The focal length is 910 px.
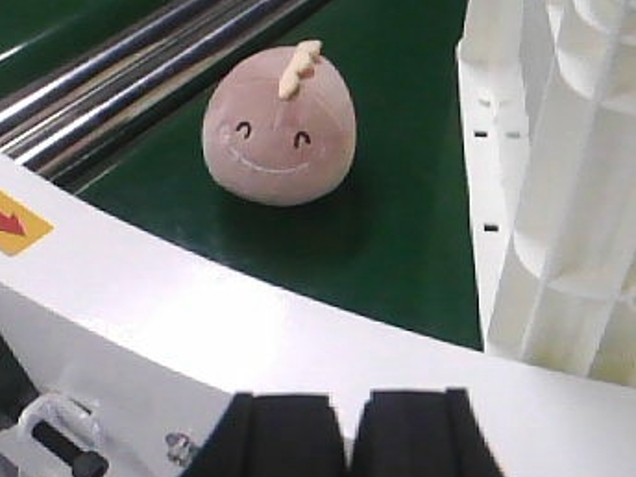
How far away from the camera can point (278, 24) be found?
0.668 m

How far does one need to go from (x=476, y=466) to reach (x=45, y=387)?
41.6 centimetres

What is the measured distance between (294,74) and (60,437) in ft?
0.719

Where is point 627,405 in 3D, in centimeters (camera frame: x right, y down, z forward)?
(12.6, 6.8, 37.1)

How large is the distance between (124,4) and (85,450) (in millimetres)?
333

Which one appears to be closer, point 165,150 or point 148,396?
point 148,396

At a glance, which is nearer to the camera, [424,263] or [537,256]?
[537,256]

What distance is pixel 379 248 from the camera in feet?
1.625

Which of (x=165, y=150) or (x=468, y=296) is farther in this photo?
(x=165, y=150)

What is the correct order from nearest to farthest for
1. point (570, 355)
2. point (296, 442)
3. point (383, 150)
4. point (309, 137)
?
point (296, 442) < point (570, 355) < point (309, 137) < point (383, 150)

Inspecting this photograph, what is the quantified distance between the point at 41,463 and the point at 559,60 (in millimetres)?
349

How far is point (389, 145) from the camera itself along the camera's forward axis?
55.4cm

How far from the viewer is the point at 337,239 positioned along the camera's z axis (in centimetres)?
50.1

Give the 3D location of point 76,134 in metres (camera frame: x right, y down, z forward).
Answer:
(-0.149, -0.065, 0.567)

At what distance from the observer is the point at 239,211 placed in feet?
1.694

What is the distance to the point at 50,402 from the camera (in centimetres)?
47.0

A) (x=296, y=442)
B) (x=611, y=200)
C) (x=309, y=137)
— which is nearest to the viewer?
(x=296, y=442)

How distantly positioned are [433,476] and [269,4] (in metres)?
0.617

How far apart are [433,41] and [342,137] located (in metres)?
0.192

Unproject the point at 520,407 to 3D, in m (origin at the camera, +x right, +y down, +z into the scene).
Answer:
(0.082, 0.069, 0.371)

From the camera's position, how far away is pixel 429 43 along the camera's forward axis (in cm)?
63.0

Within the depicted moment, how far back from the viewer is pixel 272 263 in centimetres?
48.9

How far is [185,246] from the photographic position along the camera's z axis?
19.61 inches
